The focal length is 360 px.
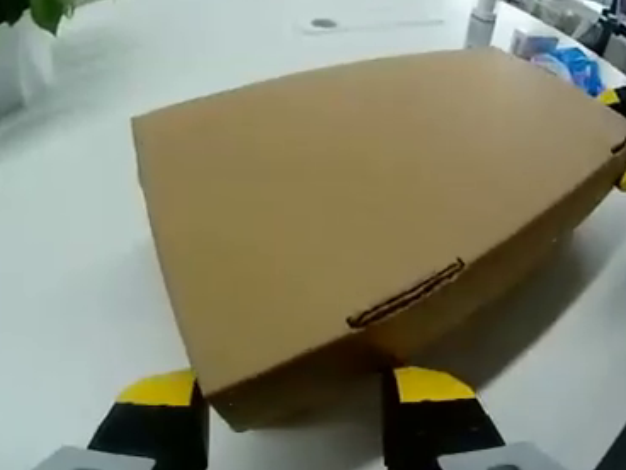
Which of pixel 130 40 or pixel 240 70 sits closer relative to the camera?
pixel 240 70

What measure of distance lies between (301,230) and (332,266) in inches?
0.61

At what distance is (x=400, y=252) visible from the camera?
10.3cm

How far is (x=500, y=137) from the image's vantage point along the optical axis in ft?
0.47

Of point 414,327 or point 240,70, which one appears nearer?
point 414,327

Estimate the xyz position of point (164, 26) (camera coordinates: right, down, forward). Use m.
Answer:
(-0.250, -0.350, 0.496)

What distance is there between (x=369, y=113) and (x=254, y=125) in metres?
0.05

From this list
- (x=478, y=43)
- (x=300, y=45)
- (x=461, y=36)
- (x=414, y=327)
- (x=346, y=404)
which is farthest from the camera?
(x=461, y=36)

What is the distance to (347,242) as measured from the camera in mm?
105

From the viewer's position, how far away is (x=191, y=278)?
9.6 cm

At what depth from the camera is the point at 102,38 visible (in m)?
0.48

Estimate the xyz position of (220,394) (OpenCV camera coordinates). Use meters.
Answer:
(-0.022, 0.038, 0.078)

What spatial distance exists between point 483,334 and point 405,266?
0.448 feet

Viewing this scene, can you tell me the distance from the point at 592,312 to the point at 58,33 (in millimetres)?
961

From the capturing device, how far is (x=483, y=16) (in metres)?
0.34

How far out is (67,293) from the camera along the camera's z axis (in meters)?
0.20

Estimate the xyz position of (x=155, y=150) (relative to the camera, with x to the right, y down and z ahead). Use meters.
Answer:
(-0.066, -0.035, 0.138)

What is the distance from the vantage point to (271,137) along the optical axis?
14.0 cm

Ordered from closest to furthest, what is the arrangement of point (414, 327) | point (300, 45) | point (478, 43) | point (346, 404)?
point (414, 327) < point (346, 404) < point (478, 43) < point (300, 45)

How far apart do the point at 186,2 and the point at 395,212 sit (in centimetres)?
72.4

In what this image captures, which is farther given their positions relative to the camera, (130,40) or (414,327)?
(130,40)

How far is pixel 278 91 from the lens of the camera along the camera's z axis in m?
0.17

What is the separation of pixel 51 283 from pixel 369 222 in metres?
0.22
